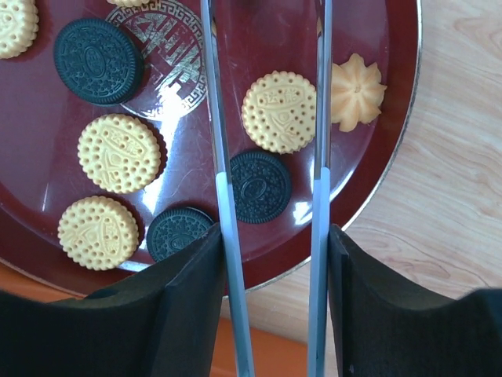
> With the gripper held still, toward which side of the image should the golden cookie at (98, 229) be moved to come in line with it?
right
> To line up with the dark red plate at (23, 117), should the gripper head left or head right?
left
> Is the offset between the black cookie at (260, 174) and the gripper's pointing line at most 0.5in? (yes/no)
no
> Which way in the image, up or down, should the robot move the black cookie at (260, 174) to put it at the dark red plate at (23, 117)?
up
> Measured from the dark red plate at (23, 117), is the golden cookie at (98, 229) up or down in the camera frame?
down
